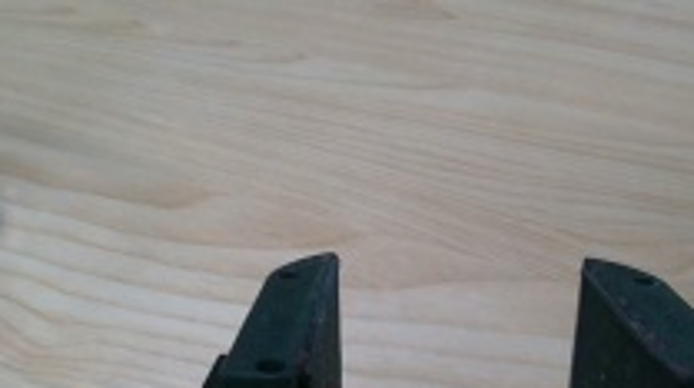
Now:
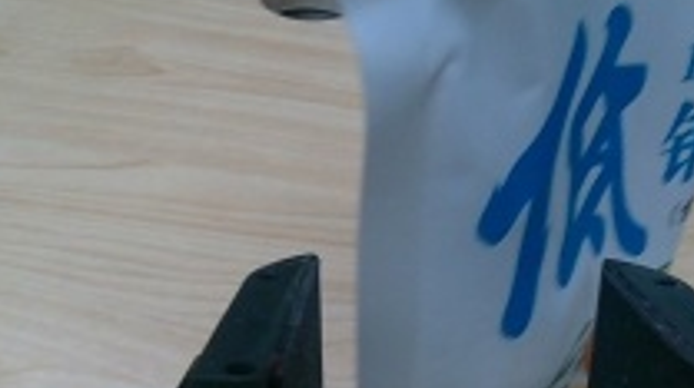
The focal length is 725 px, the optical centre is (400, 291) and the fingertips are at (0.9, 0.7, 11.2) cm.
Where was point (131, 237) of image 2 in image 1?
[448, 142]
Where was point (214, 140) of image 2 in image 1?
[510, 73]
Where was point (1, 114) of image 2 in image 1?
[321, 42]
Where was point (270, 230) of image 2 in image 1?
[574, 147]
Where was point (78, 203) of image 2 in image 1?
[397, 113]
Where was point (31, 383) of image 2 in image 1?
[378, 245]
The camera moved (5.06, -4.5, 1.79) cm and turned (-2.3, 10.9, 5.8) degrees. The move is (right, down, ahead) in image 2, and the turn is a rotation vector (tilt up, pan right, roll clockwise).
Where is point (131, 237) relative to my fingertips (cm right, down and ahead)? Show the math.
In image 1: (448, 142)
Lens distortion: small
With the camera's turn undone = (448, 142) rotated by (2.3, -10.9, -5.8) degrees = (292, 113)
Parallax in x = 292 - 131 = 161 px
Pixels from centre = 292 - 400 = -108 px
Depth = (focal length * move right - pixels from centre * move ahead) / parallax = (725 * 5.06 - (-108) * 1.79) / 161 = (3668.5 - (-193.32)) / 161 = 3861.82 / 161 = 24.0 cm
Right of the camera = (x - centre x) * depth / focal length = (131 - 400) * 24.0 / 725 = -8.9 cm
Down from the camera = (y - centre y) * depth / focal length = (237 - 291) * 24.0 / 725 = -1.8 cm
From the fingertips = (right, down, depth) - fingertips = (-8.9, -1.8, 24.0) - (0.9, 0.7, 11.2) = (-9.8, -2.5, 12.8) cm
Between the fingers? no
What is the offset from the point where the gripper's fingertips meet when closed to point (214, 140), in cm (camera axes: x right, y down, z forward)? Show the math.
In image 1: (510, 73)
Lens distortion: small
With the camera's turn undone = (510, 73) rotated by (2.3, -10.9, -5.8) degrees = (348, 40)
Parallax in x = 348 - 214 = 134 px
Pixels from centre = 348 - 400 = -52 px
Depth = (focal length * move right - pixels from centre * move ahead) / parallax = (725 * 5.06 - (-52) * 1.79) / 134 = (3668.5 - (-93.08)) / 134 = 3761.58 / 134 = 28.1 cm
Right of the camera = (x - centre x) * depth / focal length = (214 - 400) * 28.1 / 725 = -7.2 cm
Down from the camera = (y - centre y) * depth / focal length = (140 - 291) * 28.1 / 725 = -5.9 cm
From the fingertips = (right, down, depth) - fingertips = (-7.2, -5.9, 28.1) - (0.9, 0.7, 11.2) = (-8.1, -6.6, 16.9) cm
Between the fingers? no
